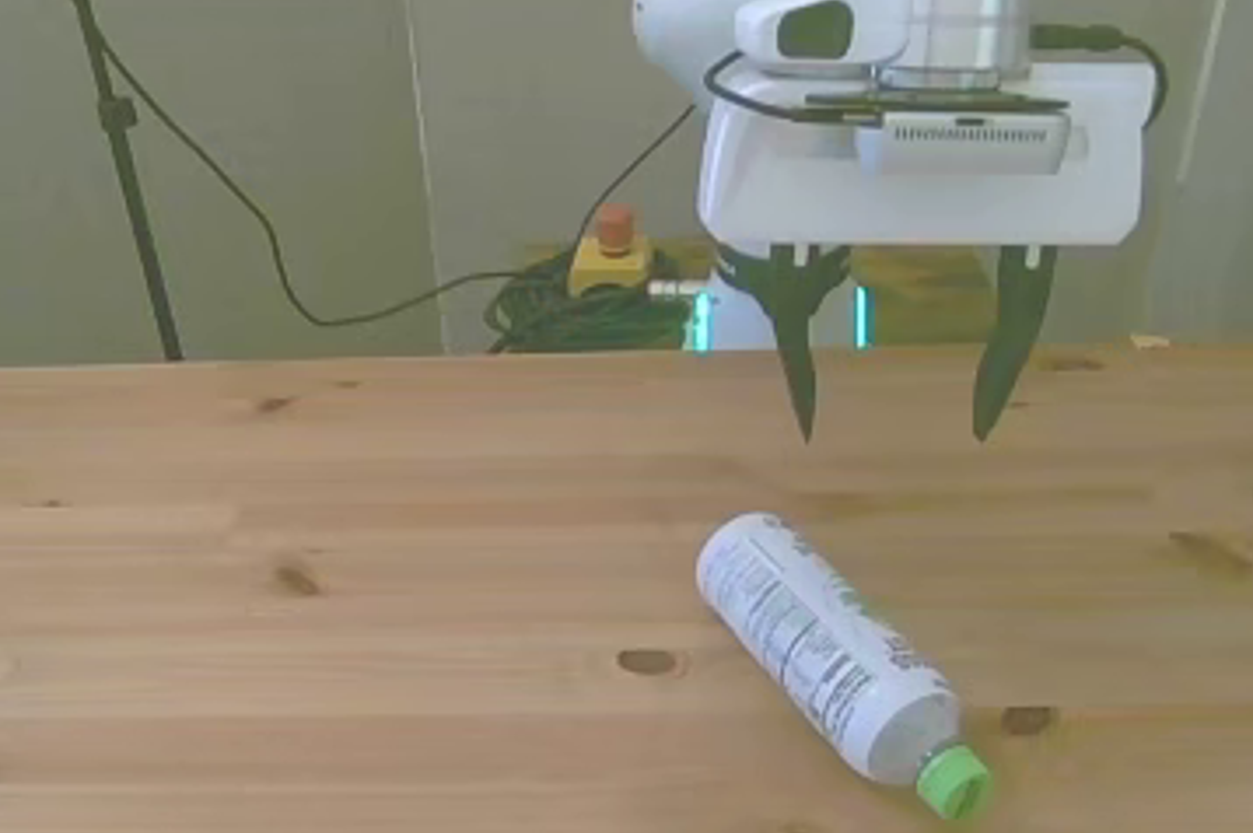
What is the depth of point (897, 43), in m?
0.57
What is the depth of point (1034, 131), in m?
0.61
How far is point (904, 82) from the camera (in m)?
0.59
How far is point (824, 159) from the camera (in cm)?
61.5
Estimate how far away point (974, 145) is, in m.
0.62
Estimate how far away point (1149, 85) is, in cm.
62.0
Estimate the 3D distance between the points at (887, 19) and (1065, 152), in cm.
11.1
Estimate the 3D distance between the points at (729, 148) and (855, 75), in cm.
6.2
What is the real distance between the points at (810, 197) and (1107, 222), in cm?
13.8
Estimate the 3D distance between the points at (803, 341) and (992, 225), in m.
0.10
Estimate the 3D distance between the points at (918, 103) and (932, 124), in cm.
2.1
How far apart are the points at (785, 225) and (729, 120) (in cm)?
5.6
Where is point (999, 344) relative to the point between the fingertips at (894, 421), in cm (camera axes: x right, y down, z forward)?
4.5, -3.6, -2.5
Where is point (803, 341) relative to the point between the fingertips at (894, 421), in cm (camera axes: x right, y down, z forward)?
-5.0, -3.8, -2.7
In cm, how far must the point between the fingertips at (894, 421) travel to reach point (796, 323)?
7.7
